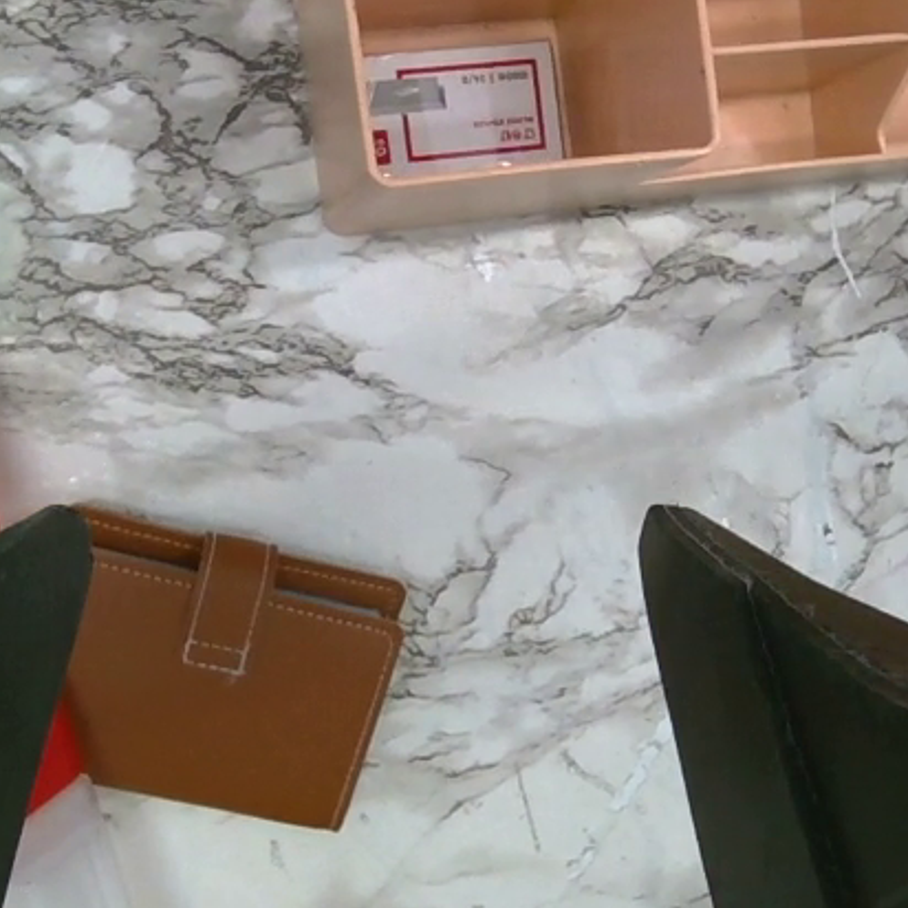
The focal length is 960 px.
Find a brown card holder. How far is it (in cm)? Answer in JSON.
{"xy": [239, 638], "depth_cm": 27.1}
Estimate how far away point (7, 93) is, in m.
0.273
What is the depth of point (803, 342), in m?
0.327
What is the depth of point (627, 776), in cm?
32.2
